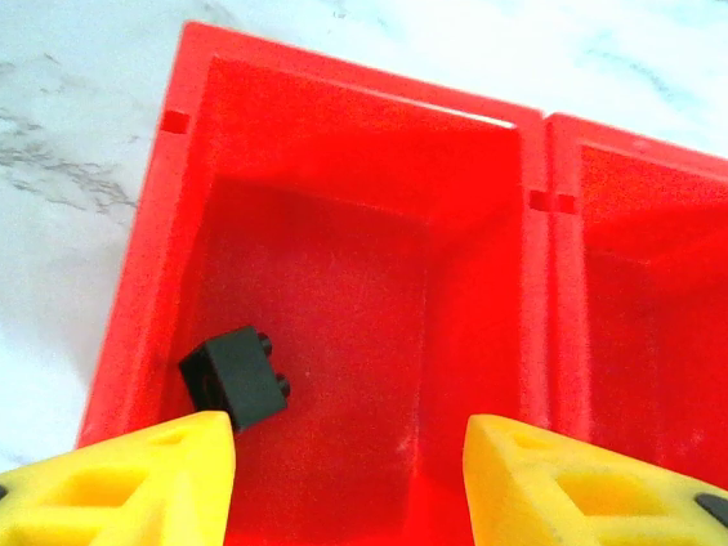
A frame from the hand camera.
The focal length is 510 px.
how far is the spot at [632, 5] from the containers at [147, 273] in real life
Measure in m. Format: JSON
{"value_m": 0.342}
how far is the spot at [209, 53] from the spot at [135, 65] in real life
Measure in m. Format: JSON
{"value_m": 0.102}
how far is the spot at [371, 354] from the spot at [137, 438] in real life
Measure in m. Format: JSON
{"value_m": 0.141}
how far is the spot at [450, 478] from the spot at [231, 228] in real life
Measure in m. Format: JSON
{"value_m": 0.130}
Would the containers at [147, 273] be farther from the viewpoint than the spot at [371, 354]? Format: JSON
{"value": false}
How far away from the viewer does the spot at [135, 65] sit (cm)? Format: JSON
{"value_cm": 22.5}
